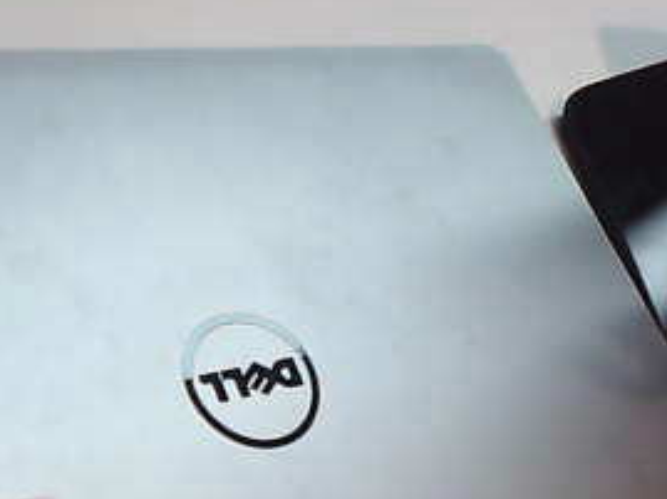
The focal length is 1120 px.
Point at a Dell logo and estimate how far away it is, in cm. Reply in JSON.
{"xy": [249, 371], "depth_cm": 30.5}
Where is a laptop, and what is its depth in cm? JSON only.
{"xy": [291, 314], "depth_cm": 32.1}
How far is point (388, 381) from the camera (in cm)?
32.5
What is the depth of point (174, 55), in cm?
35.2
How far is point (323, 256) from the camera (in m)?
0.338
